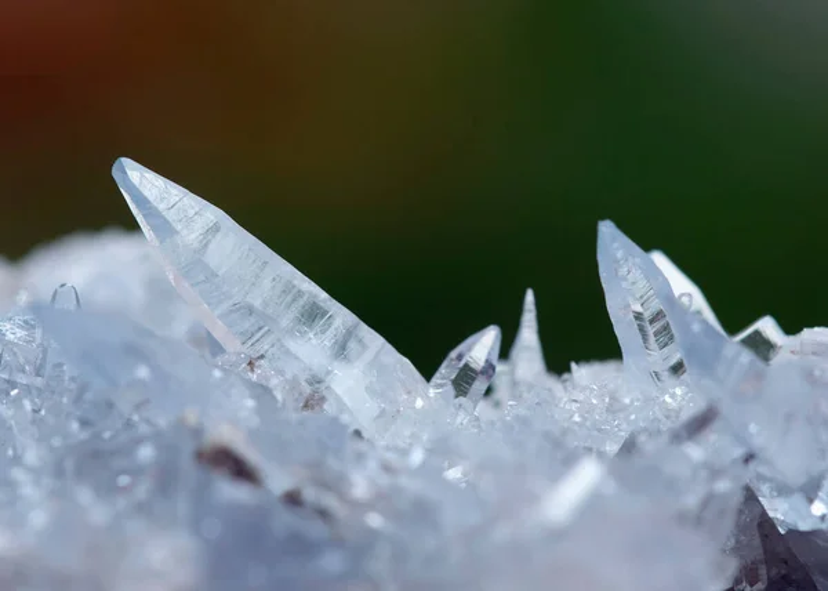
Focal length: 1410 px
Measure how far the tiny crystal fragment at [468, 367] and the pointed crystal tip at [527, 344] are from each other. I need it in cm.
1.7 cm
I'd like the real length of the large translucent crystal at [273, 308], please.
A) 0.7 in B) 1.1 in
A
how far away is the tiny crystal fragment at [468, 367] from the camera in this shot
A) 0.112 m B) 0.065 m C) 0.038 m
B
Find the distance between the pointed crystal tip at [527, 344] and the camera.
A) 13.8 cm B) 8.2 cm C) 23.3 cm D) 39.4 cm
B
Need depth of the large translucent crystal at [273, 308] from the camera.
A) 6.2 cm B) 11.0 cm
A
